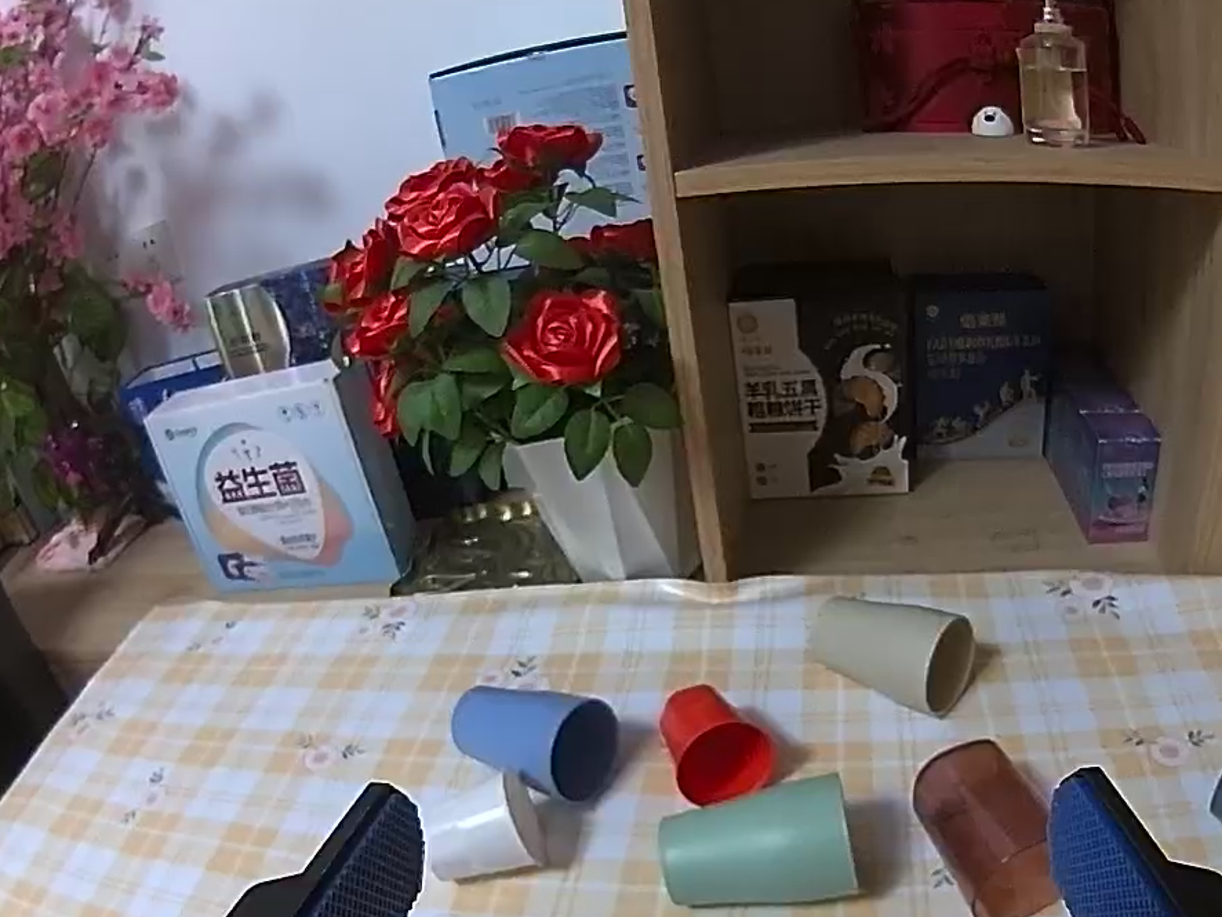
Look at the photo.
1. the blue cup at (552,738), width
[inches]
2.3 inches
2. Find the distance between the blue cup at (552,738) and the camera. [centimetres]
50.4 centimetres
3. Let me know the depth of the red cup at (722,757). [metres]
0.535 metres
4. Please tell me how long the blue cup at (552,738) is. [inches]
4.5 inches
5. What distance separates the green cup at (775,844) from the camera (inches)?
17.0 inches
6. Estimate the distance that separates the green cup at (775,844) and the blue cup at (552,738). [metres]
0.155 metres
